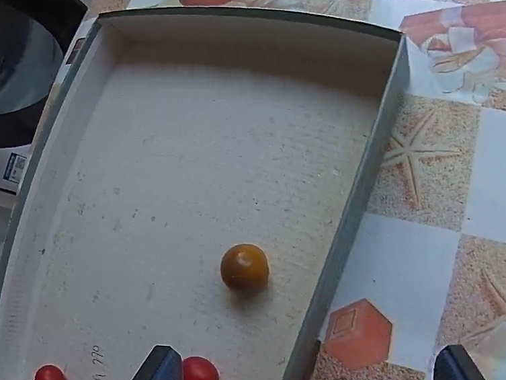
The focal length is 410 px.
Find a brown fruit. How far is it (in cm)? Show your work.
Position in the image: (244, 268)
Opposite edges: (221, 263), (269, 273)
Apparent size = sqrt((269 - 221)^2 + (273 - 263)^2) = 49 px
Physical size: about 2.2 cm
Distance from the camera = focal length * physical size / apparent size = 410 * 2.2 / 49 = 18.4 cm
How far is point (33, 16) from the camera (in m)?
0.425
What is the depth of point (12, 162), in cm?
77.6
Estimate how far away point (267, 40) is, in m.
0.205
